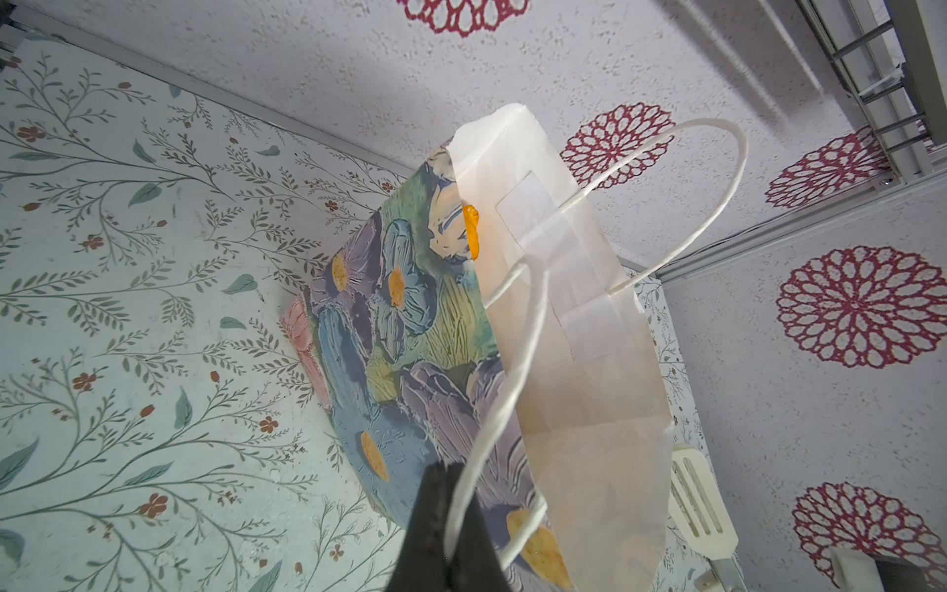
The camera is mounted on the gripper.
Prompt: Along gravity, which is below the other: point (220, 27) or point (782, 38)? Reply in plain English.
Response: It's point (220, 27).

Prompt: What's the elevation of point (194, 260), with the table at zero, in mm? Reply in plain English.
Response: Its height is 0 millimeters.

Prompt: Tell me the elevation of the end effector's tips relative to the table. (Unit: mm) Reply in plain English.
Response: The drop is 287 millimeters.

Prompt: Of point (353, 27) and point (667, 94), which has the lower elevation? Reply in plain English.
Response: It's point (353, 27).

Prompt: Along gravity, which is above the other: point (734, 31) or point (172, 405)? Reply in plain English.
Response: Point (734, 31) is higher.

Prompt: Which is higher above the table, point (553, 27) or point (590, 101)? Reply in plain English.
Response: Point (553, 27) is higher.

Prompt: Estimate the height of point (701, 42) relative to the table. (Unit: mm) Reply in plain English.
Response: It's 313 millimeters up.

